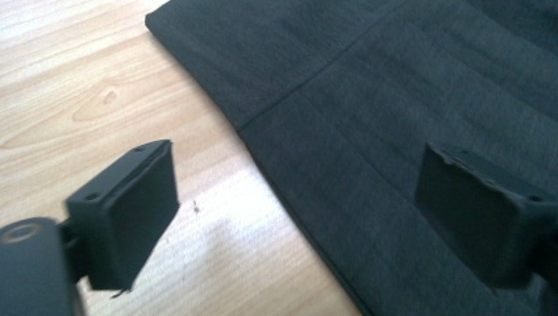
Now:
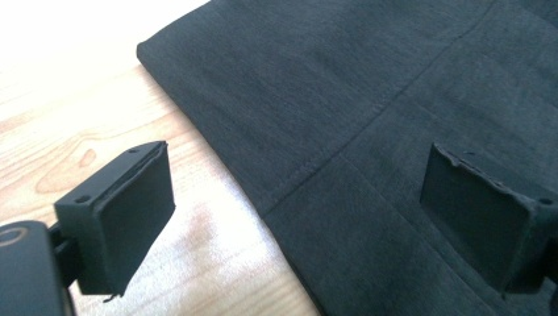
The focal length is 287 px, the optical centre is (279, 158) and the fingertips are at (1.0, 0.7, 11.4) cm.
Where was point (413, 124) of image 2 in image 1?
[352, 72]
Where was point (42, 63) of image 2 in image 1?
[71, 30]
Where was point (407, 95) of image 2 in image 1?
[349, 52]
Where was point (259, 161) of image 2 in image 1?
[236, 95]
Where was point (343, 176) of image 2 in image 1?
[297, 106]
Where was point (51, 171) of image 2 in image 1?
[83, 107]
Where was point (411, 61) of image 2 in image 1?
[355, 27]
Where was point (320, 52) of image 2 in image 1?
[286, 21]
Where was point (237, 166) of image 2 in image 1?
[220, 99]
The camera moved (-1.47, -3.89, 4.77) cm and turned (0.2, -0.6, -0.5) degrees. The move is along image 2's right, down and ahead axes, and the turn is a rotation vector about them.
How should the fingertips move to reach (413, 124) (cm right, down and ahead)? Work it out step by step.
Match in image 1: (352, 72)
Lens distortion: small
Corrected for the turn = (352, 72) rotated by (-0.2, 0.6, 0.5) degrees = (356, 74)
Shift in x = 356 - 413 = -57 px
Pixels from centre = 356 - 279 = 77 px
Depth = (focal length · move right - pixels from centre · move ahead) / shift = (287 · (-1.47) - 77 · 4.77) / (-57) = (-421.89 - 367.29) / (-57) = -789.18 / (-57) = 13.8 cm
Right of the camera = (x - centre x) · depth / focal length = (413 - 279) · 13.8 / 287 = 6.4 cm
Down from the camera = (y - centre y) · depth / focal length = (124 - 158) · 13.8 / 287 = -1.6 cm
Offset = (right, down, depth) - fingertips = (6.4, -1.6, 13.8) - (1.0, 0.7, 11.4) = (5.4, -2.3, 2.4) cm
Between the fingers? no
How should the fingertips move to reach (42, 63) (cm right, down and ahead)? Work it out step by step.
Match in image 1: (71, 30)
Lens distortion: small
Corrected for the turn = (71, 30) rotated by (-0.2, 0.6, 0.5) degrees = (77, 30)
Shift in x = 77 - 42 = 35 px
Pixels from centre = 77 - 279 = -202 px
Depth = (focal length · move right - pixels from centre · move ahead) / shift = (287 · (-1.47) - (-202) · 4.77) / 35 = (-421.89 - (-963.54)) / 35 = 541.65 / 35 = 15.5 cm
Right of the camera = (x - centre x) · depth / focal length = (42 - 279) · 15.5 / 287 = -12.8 cm
Down from the camera = (y - centre y) · depth / focal length = (63 - 158) · 15.5 / 287 = -5.1 cm
Offset = (right, down, depth) - fingertips = (-12.8, -5.1, 15.5) - (1.0, 0.7, 11.4) = (-13.8, -5.8, 4.1) cm
Between the fingers? no
